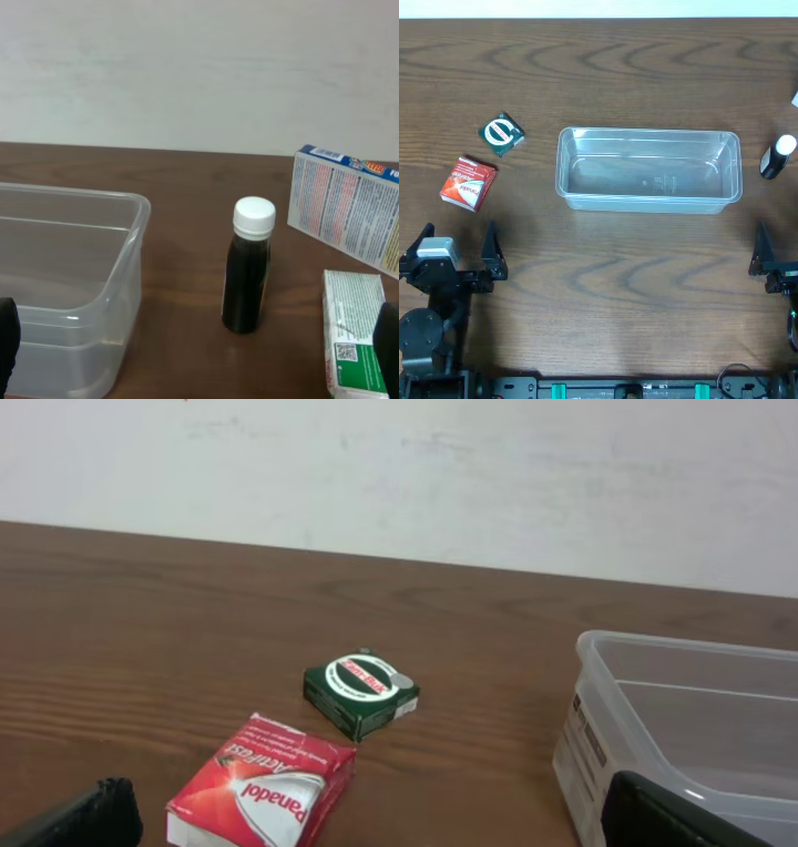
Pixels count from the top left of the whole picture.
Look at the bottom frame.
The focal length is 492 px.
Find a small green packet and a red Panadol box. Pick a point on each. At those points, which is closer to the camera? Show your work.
Small green packet: at (359, 693), depth ≈ 34.6 cm
Red Panadol box: at (262, 800), depth ≈ 25.0 cm
Compare the depths: 25.0 < 34.6
Closer to the camera: red Panadol box
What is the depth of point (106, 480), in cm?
58.2
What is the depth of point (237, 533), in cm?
61.2
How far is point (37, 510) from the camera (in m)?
0.604
